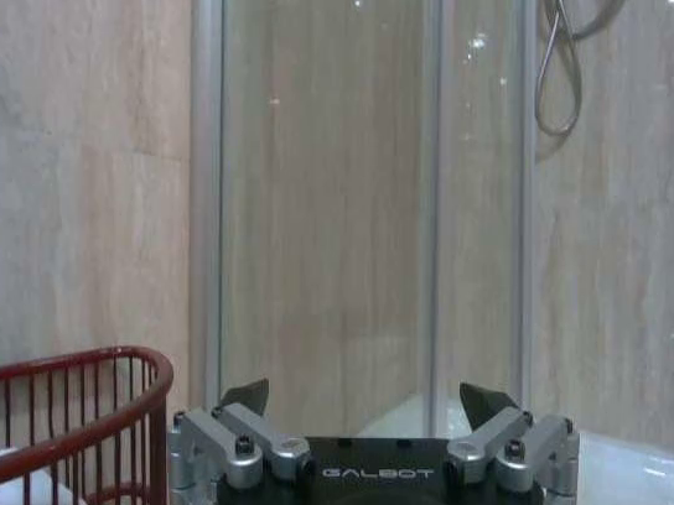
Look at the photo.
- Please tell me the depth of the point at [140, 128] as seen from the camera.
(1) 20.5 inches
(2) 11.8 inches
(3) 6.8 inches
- (1) 20.5 inches
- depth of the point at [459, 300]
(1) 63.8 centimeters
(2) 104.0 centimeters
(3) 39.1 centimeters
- (3) 39.1 centimeters
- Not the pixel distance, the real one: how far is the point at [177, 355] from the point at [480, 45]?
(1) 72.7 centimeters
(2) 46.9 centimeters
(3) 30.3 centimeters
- (2) 46.9 centimeters
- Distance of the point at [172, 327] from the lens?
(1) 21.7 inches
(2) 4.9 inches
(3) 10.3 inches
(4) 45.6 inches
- (1) 21.7 inches
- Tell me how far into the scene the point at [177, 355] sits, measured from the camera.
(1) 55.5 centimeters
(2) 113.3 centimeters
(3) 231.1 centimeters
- (1) 55.5 centimeters
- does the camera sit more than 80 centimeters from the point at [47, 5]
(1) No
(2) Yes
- (1) No
